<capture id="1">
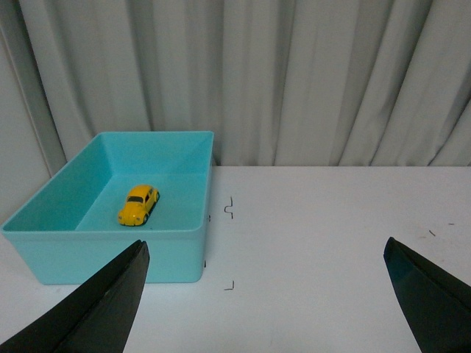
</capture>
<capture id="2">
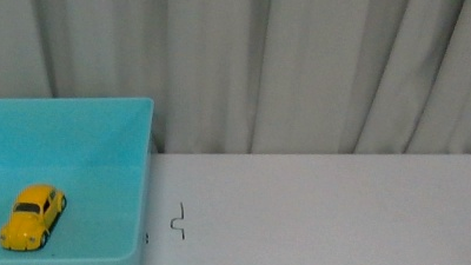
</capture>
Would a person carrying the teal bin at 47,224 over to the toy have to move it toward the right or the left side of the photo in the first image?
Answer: right
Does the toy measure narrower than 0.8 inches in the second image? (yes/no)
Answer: no
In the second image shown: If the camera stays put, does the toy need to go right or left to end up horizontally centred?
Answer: right
